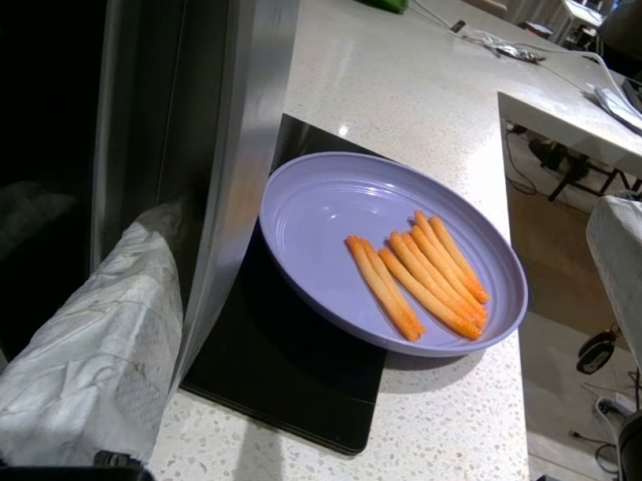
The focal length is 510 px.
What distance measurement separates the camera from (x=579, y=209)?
224.4cm

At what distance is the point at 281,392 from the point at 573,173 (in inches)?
91.11

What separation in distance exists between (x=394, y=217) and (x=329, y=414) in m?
0.186

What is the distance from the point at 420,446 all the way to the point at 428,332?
0.244 feet

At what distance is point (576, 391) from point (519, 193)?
957mm

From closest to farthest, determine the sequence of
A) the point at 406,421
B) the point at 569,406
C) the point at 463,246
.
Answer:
the point at 406,421 → the point at 463,246 → the point at 569,406

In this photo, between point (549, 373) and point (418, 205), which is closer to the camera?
point (418, 205)

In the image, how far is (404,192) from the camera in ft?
1.416

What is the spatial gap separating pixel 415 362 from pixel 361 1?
832 mm

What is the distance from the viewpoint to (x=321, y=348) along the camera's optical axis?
11.85 inches

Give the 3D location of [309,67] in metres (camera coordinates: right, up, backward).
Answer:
(-0.014, 0.218, -0.647)

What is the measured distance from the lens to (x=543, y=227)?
203.6 cm

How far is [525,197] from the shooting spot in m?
2.153

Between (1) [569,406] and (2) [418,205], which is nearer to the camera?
(2) [418,205]

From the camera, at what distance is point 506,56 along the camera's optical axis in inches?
37.32

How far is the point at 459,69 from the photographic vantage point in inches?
32.02

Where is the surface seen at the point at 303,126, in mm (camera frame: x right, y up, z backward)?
(-17, 111, -502)

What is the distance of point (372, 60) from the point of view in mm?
738

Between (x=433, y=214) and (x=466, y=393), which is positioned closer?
(x=466, y=393)

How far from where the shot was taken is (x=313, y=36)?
0.741 m

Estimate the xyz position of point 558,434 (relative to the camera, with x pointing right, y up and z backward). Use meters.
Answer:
(0.631, -0.514, -1.319)

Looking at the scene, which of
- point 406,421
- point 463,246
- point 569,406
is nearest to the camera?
point 406,421

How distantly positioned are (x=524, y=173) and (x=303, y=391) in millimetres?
2232
